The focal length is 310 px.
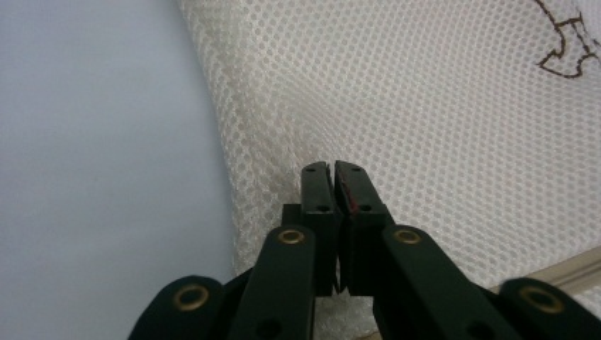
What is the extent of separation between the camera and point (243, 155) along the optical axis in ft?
0.326

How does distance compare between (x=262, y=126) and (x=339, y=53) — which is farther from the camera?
(x=339, y=53)

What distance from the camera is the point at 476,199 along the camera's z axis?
12.9 centimetres

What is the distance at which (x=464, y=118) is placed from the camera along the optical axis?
147 millimetres

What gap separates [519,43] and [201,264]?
189 mm

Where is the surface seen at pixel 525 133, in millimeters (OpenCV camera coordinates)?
(109, -18, 148)

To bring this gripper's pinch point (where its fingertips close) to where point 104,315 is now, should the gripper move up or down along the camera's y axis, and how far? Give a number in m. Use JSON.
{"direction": "down", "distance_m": 0.038}

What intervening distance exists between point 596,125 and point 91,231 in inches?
8.88

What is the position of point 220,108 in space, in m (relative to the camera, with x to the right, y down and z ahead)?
(-0.028, -0.022, 0.108)

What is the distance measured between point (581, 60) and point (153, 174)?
8.36 inches

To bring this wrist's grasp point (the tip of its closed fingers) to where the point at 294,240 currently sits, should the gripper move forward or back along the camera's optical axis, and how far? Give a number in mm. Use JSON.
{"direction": "back", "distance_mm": 43}

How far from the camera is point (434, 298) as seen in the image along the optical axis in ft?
0.175

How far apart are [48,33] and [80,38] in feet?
0.042

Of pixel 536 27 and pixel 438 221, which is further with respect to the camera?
pixel 536 27

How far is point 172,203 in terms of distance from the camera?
11.0cm

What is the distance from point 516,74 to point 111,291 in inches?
8.09

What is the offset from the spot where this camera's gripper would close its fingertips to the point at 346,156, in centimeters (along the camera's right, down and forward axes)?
(0.9, -1.3, 1.0)

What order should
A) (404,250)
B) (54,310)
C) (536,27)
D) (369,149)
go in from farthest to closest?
1. (536,27)
2. (369,149)
3. (54,310)
4. (404,250)

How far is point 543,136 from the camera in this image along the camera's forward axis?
14.8 centimetres

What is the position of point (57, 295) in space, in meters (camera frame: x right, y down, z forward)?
(-0.077, 0.040, 0.097)

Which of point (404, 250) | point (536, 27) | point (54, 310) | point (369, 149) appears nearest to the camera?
point (404, 250)

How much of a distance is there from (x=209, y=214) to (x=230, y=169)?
22 mm

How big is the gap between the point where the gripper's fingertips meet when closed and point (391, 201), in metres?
0.026

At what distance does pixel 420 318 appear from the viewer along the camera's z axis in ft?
0.176

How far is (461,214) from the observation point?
0.404 ft

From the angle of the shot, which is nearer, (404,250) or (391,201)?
(404,250)

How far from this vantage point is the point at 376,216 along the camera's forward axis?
0.076 meters
